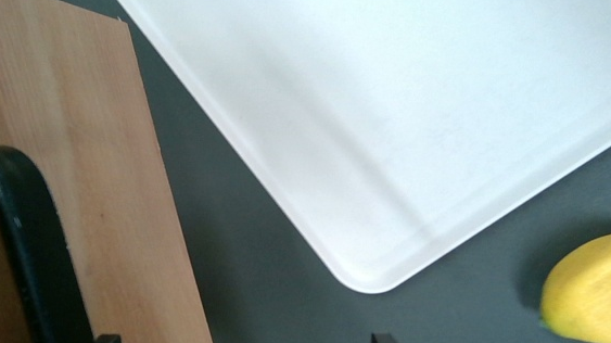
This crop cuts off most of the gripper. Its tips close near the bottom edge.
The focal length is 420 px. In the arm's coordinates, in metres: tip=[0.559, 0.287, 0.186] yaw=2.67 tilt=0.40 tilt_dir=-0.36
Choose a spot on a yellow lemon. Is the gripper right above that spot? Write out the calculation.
Yellow lemon: at (576, 291)
Spot straight below the gripper: (355, 222)
Gap right in the picture: about 0.144 m
Gap up in the picture: about -0.025 m
Picture right, in the arm's axes = (cos(yaw), sin(yaw)) = (cos(2.67), sin(2.67)) = (-0.891, 0.454)
Picture up, in the arm's axes = (-sin(yaw), cos(yaw)) = (-0.454, -0.891)
Move = gap right * picture right + gap up * picture up = 0.144 * (-0.891, 0.454) + (-0.025) * (-0.454, -0.891) = (-0.117, 0.088) m
New position = tip + move = (0.559, 0.287) + (-0.117, 0.088) = (0.442, 0.375) m
Distance to move = sqrt((-0.117)^2 + 0.088^2) = 0.146 m
Lined up (within 0.02 m)? 0.146 >= 0.02, so no
